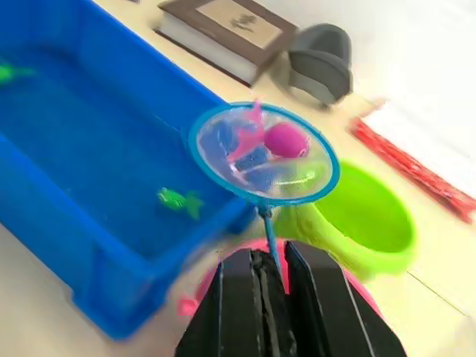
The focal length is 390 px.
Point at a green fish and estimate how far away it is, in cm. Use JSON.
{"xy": [171, 199], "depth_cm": 30.3}
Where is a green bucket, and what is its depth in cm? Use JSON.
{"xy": [362, 224], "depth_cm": 36.1}
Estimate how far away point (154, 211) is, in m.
0.29
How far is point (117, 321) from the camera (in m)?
0.23
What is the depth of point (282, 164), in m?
0.18
